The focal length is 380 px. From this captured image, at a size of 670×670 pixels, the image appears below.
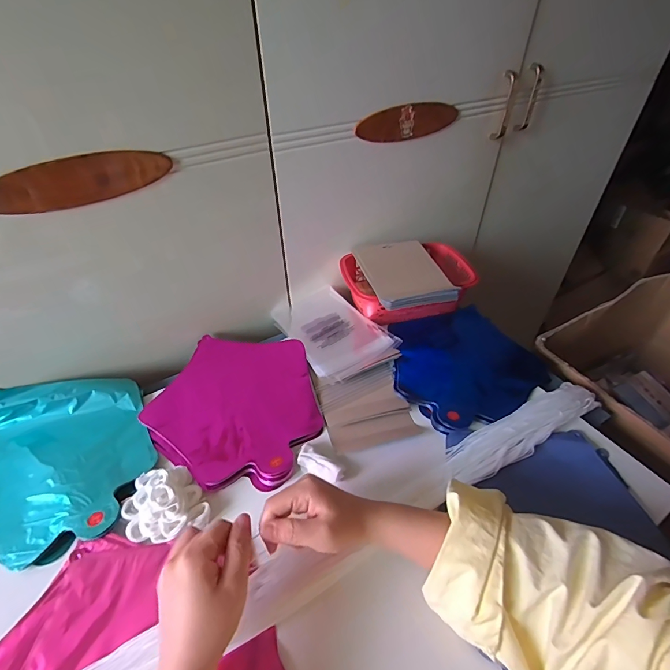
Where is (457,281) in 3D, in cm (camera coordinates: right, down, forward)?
(22.8, -9.9, 69.7)

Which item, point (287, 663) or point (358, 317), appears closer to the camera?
point (287, 663)

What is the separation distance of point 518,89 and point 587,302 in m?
1.146

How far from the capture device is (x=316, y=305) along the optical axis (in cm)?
69.0

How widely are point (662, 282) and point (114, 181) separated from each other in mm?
1049

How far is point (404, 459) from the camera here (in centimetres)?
46.5

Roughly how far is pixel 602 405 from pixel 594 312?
246 millimetres

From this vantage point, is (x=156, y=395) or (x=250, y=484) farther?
(x=156, y=395)

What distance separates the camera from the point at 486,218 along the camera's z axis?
40.38 inches

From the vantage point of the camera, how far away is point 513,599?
0.303 metres

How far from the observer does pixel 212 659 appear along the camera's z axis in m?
0.263

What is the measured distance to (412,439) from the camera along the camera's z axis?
1.588 feet

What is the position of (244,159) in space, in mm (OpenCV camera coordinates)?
(-165, -318, 680)

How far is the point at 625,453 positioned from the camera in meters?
0.482

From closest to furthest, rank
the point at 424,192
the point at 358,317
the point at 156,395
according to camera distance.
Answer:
the point at 156,395 → the point at 358,317 → the point at 424,192

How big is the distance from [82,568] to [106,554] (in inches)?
0.83

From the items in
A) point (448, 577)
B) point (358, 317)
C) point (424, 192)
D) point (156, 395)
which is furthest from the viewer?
point (424, 192)

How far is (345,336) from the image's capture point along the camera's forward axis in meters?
0.611

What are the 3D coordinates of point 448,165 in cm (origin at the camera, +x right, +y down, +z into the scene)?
(23.0, -34.4, 76.1)

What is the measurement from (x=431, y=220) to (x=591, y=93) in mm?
417

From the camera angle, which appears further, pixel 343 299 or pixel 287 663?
pixel 343 299

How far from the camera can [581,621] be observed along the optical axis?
0.279m

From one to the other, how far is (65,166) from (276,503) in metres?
0.411
